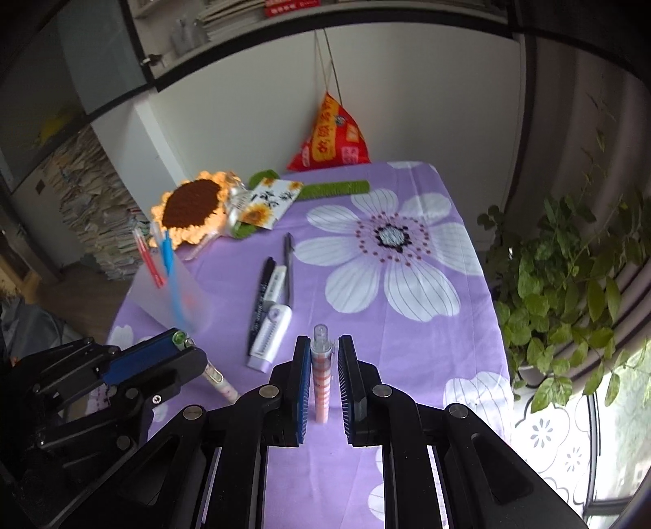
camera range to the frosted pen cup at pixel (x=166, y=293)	23 centimeters
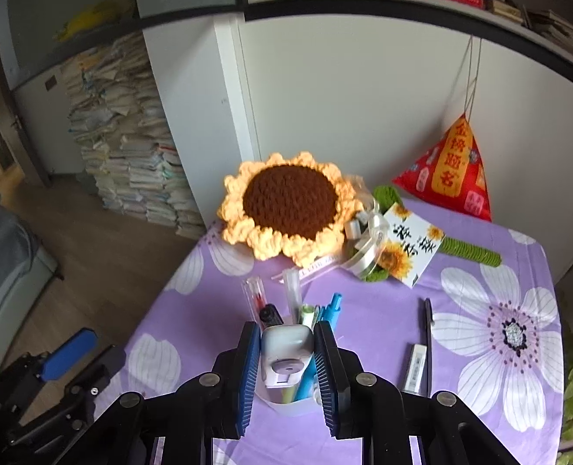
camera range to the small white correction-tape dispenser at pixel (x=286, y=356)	11 centimeters
